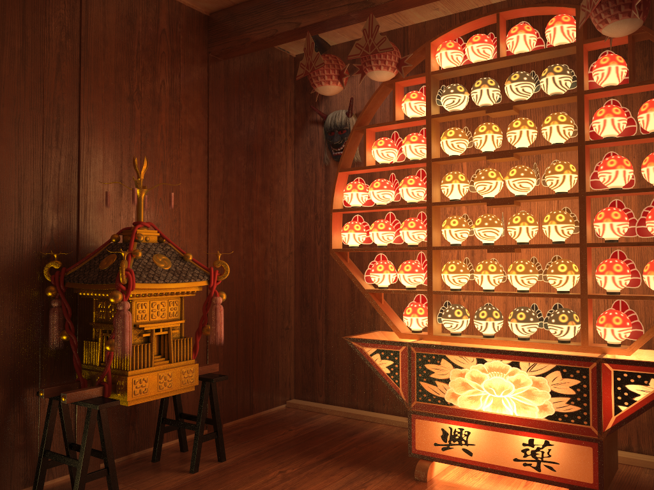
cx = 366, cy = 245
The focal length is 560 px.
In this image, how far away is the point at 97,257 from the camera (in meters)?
2.59

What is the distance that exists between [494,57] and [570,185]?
77cm

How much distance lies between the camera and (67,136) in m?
2.69

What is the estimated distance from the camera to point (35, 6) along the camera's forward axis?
258 centimetres

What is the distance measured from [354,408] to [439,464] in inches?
46.1

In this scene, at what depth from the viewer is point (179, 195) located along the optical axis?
3.24 meters

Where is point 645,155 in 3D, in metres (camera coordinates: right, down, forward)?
(1.42, -0.46, 2.87)

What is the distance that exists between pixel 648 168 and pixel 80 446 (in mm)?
2552

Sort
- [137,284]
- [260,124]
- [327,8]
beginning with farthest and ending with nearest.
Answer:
[260,124] → [327,8] → [137,284]

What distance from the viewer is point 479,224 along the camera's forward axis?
267cm

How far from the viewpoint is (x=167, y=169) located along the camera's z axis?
3.17 meters

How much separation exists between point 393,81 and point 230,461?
2.13 m

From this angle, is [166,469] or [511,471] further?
[166,469]

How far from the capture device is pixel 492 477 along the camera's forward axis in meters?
2.64

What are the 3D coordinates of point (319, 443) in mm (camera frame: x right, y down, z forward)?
(-265, 1108, 3155)

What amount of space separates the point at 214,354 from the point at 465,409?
5.31ft

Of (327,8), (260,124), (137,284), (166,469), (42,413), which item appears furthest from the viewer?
(260,124)

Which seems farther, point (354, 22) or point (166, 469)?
point (354, 22)

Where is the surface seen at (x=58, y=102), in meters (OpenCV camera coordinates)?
(-1.45, -0.67, 2.66)

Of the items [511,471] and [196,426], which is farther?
[196,426]

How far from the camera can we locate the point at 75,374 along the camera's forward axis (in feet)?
8.85

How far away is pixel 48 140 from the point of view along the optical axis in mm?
2614

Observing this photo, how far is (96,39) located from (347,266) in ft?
5.62
